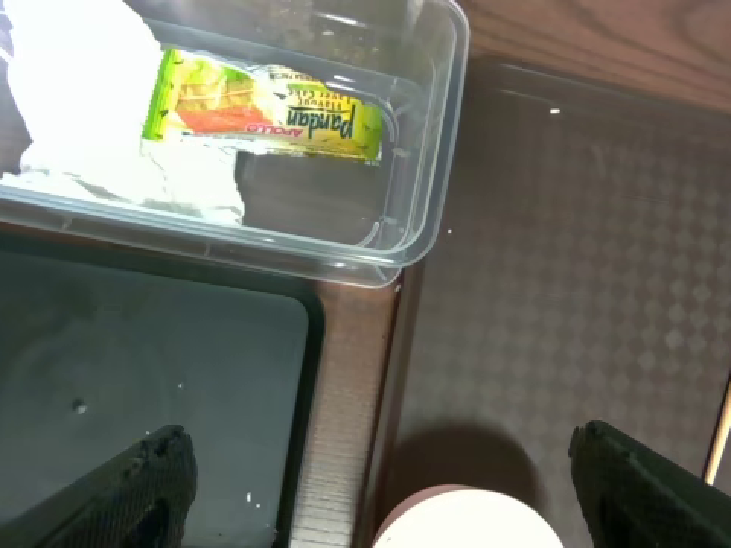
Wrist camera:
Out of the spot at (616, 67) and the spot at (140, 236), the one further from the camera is the spot at (616, 67).
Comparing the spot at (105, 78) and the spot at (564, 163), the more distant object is the spot at (564, 163).
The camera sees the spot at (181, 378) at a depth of 301 mm.
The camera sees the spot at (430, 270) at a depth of 322 mm.
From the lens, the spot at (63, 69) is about 277 mm away.
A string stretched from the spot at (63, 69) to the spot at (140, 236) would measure 100 mm.
